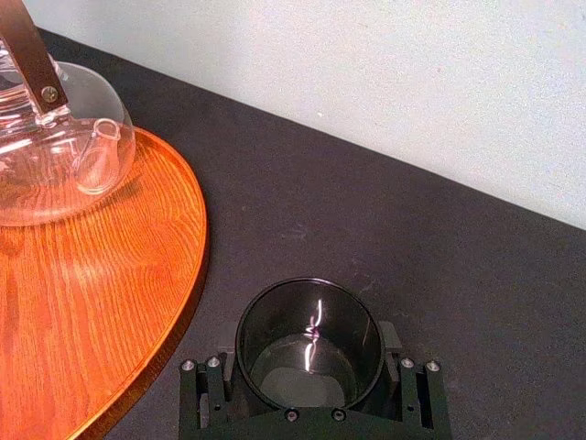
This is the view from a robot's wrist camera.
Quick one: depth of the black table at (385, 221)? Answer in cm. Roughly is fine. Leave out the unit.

29

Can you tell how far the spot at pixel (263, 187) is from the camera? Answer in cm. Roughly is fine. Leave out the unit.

31

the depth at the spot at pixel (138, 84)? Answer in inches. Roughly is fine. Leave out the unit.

17

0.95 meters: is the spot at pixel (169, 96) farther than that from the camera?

Nope

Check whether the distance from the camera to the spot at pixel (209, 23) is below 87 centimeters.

Yep

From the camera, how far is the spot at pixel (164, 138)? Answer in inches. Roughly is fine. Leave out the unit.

14

